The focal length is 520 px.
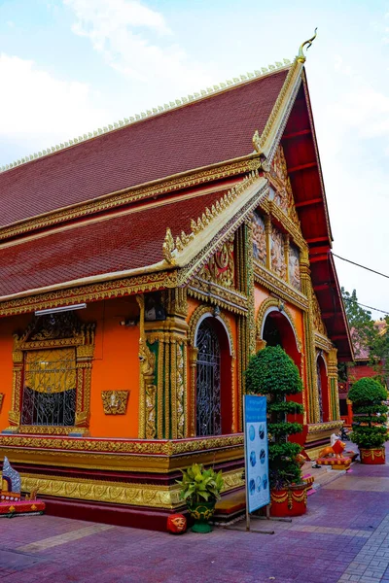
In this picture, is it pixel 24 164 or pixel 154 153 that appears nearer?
pixel 154 153

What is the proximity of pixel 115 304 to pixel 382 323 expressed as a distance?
158ft

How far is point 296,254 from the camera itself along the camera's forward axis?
14414 mm

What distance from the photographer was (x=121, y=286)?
22.8 ft

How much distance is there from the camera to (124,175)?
484 inches

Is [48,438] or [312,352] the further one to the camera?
[312,352]

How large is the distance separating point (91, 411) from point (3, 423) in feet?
7.17

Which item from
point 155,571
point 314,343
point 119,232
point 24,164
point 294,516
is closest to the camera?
point 155,571

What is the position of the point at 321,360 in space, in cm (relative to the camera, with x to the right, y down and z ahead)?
(401, 220, 1630)

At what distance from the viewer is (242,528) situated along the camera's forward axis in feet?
21.9

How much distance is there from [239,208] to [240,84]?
7.29m

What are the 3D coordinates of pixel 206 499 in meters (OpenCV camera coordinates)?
(0.15, 2.63, 6.52)

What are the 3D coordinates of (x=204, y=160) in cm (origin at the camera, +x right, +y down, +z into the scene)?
(21, -275, 1087)

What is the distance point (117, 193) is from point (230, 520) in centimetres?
714

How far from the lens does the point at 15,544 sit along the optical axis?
6.03 metres

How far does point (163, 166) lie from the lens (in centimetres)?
1167

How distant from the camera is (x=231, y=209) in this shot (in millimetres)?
8406

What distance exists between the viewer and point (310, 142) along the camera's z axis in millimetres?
13352

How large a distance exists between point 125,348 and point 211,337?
1861 millimetres

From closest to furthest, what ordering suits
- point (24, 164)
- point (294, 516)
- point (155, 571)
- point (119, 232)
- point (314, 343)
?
point (155, 571)
point (294, 516)
point (119, 232)
point (314, 343)
point (24, 164)

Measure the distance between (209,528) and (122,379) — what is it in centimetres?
242

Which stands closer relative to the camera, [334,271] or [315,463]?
[315,463]

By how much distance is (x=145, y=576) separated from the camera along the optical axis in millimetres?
4918
